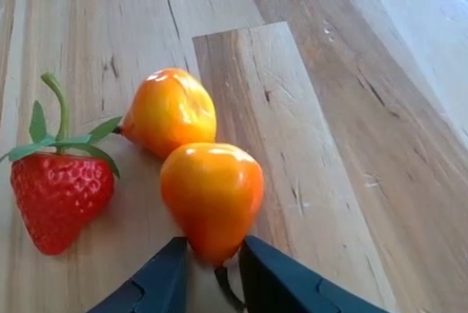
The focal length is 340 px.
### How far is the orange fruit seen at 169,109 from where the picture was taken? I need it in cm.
about 10.7cm

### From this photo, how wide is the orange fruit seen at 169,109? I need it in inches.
about 1.2in

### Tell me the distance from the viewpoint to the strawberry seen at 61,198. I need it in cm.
about 9.9cm

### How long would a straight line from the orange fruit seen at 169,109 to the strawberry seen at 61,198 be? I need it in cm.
about 4.2cm

